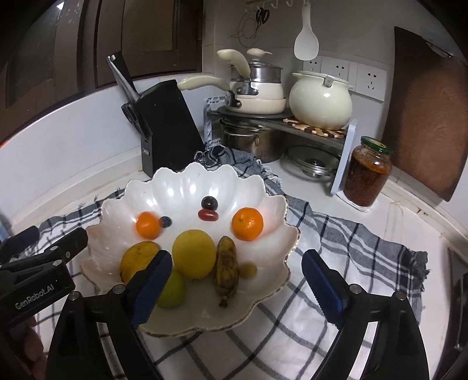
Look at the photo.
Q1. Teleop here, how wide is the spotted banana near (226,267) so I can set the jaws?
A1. My estimate is 2.9cm.

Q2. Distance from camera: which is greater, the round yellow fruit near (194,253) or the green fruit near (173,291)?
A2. The round yellow fruit sits farther back.

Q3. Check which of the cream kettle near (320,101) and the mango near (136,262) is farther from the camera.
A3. The cream kettle sits farther back.

